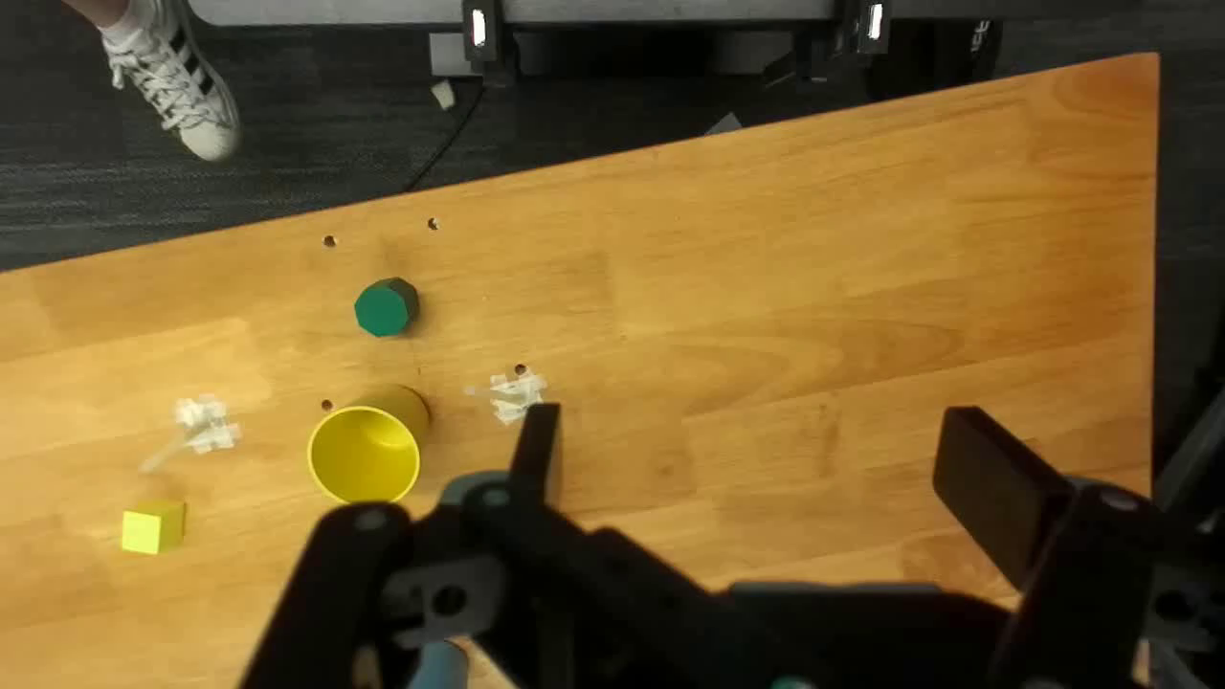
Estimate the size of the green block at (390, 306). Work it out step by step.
Physical size ≈ 4.5 cm
Endpoints: (356, 315), (417, 300)
Apparent size = √((417 − 356)² + (315 − 300)²) = 63 px
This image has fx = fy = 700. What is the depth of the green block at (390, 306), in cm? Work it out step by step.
Depth = focal length × physical size ÷ apparent size = 700 × 4.5 ÷ 63 = 50.0 cm
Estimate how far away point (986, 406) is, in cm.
58.6
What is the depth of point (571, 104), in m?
1.197
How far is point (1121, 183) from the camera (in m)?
0.542
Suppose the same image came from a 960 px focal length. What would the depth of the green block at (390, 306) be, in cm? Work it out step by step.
Depth = focal length × physical size ÷ apparent size = 960 × 4.5 ÷ 63 = 68.6 cm
